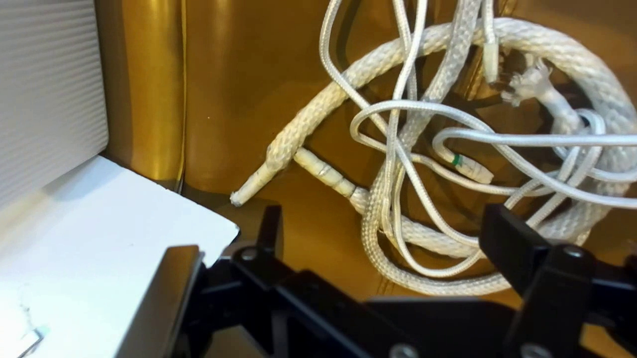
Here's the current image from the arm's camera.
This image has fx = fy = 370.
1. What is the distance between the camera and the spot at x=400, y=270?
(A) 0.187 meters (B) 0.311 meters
B
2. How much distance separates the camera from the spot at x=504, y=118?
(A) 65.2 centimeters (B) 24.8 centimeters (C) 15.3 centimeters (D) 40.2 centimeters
B
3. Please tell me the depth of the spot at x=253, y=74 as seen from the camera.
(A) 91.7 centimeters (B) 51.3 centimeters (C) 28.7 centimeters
C
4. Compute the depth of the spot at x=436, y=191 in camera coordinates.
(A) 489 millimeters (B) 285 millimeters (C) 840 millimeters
B
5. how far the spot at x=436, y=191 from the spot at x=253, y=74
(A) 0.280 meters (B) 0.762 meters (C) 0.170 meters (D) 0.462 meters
C
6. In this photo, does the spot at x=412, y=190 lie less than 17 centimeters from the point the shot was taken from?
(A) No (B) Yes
A
